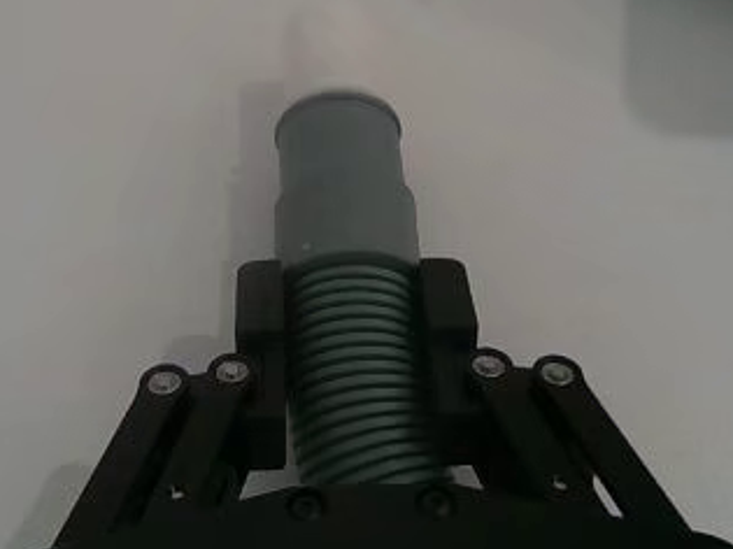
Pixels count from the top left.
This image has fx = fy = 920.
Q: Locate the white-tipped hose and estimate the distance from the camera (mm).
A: 357,352, 139 millimetres
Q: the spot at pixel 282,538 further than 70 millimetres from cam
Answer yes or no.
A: yes
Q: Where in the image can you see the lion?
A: No lion in view, so I can't say.
